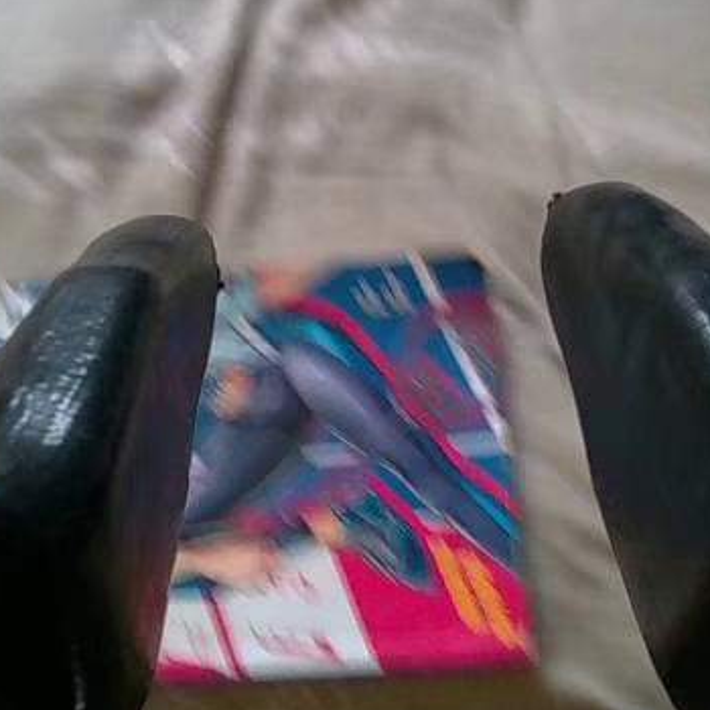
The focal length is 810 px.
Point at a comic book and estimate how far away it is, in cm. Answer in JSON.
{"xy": [323, 453], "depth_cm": 29.4}
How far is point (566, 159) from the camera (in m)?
0.344
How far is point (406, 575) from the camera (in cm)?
27.6
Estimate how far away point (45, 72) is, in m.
0.366
